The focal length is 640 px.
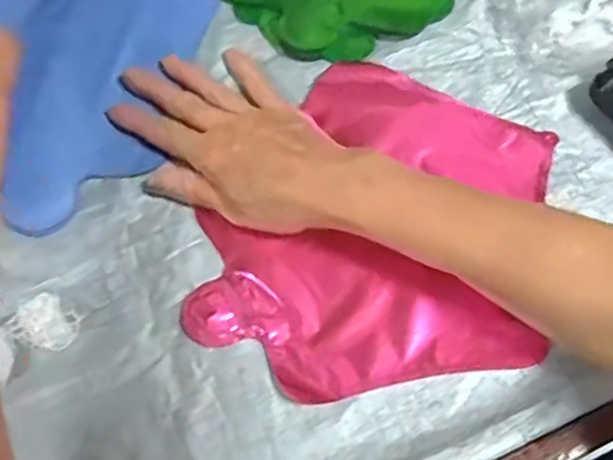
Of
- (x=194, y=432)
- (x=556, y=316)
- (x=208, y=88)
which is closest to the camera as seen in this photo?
(x=556, y=316)

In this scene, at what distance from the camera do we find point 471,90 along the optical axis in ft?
1.489

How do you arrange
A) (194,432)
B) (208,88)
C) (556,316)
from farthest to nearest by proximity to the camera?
(208,88) > (194,432) > (556,316)

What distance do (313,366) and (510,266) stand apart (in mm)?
139

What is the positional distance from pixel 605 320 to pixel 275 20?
311mm

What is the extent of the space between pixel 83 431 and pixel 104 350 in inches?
1.87

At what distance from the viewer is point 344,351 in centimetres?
40.2

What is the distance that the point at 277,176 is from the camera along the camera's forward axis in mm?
391

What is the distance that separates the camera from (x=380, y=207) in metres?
0.364

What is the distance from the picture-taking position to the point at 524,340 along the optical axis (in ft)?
1.282

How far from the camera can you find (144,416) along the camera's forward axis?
1.299 feet

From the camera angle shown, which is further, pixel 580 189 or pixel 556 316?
pixel 580 189

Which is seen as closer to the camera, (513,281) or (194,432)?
(513,281)

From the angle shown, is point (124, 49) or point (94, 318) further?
point (124, 49)

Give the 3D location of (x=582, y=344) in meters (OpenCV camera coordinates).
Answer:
(0.153, 0.063, 0.337)

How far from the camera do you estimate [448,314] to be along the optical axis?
1.323 feet

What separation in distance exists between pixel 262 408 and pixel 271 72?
0.767 ft

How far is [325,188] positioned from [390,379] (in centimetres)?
12.8

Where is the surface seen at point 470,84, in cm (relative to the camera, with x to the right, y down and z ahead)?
(12.1, -10.5, 45.5)

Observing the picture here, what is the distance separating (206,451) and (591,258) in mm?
247

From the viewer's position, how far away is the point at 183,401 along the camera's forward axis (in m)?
0.400

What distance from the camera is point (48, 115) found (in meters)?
0.458

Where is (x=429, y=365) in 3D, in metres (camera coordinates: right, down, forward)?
(0.079, 0.086, 0.398)
